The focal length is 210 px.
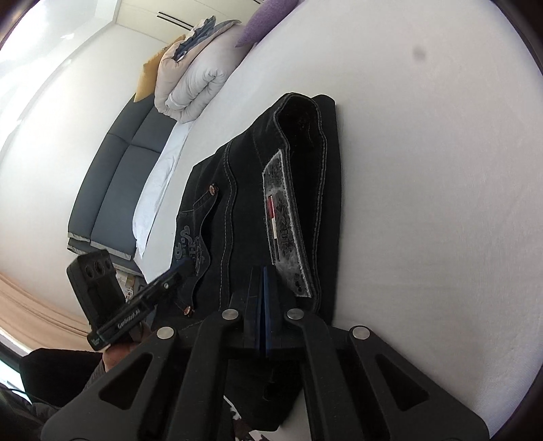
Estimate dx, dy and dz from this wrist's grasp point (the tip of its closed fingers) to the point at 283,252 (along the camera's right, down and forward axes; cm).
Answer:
(0.7, -1.8, -0.5)

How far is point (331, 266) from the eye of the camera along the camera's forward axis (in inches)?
4.47

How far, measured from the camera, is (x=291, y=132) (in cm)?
15.1

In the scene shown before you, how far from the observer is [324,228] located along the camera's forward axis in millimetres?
123

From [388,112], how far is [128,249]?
5.362 feet

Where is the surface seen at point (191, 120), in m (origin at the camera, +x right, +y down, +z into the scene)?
(-0.567, -0.712, 1.308)

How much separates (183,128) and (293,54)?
1.322 metres

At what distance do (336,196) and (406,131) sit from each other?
6.3 cm

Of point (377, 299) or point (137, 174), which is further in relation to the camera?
point (137, 174)

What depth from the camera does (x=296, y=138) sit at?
0.151 meters

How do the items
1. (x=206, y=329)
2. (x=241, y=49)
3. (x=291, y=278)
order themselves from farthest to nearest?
(x=241, y=49), (x=291, y=278), (x=206, y=329)

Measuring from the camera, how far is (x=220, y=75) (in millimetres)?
847

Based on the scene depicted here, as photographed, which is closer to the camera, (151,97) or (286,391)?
(286,391)

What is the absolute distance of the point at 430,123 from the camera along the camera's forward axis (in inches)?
3.39

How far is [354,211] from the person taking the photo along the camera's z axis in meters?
0.115

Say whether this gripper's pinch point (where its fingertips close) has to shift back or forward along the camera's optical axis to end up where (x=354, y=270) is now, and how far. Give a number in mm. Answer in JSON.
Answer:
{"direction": "back", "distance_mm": 26}

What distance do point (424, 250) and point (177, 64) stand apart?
1.252 meters

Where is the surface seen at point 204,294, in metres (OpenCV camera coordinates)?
(-0.067, 0.075, 0.198)

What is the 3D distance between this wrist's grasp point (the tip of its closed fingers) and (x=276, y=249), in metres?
0.019

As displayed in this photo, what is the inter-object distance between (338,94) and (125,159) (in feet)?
6.050

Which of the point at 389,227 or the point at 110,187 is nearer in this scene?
the point at 389,227

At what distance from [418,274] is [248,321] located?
0.077 metres

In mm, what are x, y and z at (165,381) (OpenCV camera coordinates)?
(-33, 50, 45)

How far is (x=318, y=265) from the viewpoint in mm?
118

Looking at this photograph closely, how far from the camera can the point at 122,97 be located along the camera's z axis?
58.90 inches

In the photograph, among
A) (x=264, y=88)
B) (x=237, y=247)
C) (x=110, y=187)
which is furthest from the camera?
(x=110, y=187)

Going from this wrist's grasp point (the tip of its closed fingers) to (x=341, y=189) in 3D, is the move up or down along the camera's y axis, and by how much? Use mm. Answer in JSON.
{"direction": "up", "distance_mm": 56}
